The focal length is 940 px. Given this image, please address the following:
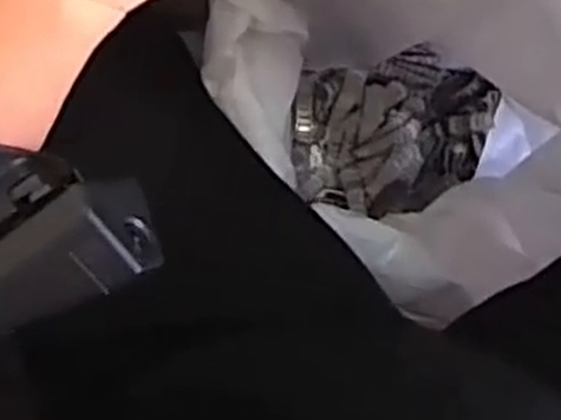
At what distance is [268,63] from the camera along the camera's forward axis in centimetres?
62.7

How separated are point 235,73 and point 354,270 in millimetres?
146

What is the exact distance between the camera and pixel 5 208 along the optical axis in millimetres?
260

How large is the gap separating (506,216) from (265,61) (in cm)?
24.2

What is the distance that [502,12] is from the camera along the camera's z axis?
65.2 cm

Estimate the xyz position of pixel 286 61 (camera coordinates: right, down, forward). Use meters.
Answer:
(0.004, -0.103, 0.649)

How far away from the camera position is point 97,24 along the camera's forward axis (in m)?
0.242

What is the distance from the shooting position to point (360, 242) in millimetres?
620

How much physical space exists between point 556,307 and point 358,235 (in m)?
0.146

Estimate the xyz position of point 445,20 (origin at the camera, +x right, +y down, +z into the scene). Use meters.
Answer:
(0.126, -0.144, 0.707)

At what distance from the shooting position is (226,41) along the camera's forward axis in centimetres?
60.6

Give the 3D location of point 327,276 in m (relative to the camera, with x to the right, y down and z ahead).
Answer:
(0.029, 0.040, 0.570)

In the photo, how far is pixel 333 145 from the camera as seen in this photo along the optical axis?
3.131 feet

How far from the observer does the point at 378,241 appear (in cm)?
63.1

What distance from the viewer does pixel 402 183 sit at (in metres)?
0.963
